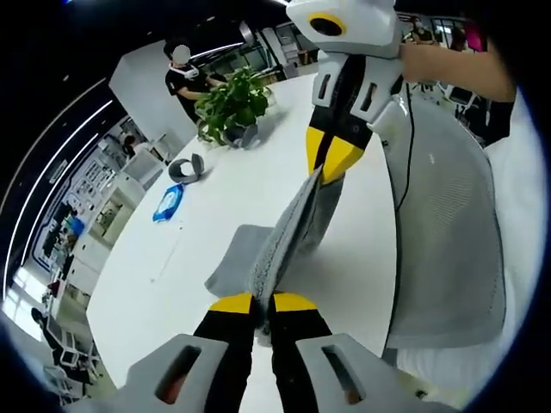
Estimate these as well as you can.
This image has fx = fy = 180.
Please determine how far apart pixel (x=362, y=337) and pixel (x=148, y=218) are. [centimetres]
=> 89.1 cm.
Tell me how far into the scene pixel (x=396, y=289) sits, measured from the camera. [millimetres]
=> 228 mm.
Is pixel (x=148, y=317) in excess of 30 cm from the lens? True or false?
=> True.
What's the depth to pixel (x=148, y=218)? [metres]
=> 0.716 m.
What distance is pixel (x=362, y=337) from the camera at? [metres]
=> 0.201 m.
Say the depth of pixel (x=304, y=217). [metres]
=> 0.139 m.
